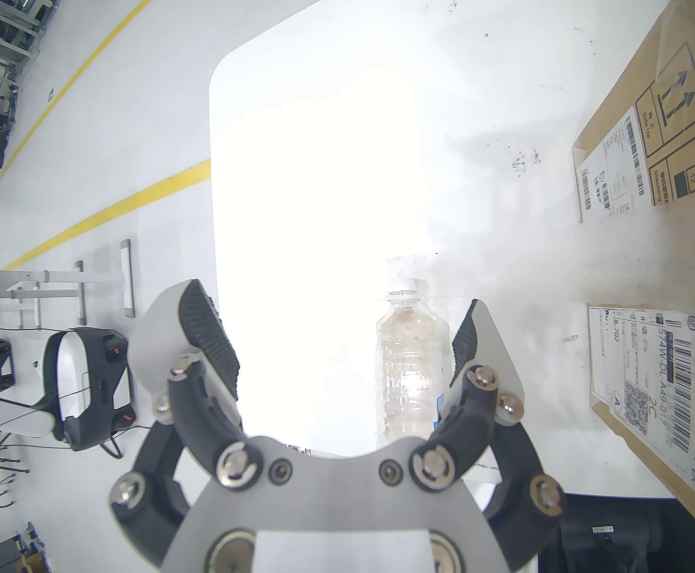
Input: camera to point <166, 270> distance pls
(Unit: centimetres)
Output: 138.5cm
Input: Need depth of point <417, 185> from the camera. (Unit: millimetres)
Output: 274mm
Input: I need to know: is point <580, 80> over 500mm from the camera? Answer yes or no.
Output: no
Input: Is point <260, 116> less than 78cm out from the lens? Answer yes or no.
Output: yes
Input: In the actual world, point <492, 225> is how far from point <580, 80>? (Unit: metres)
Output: 0.151m
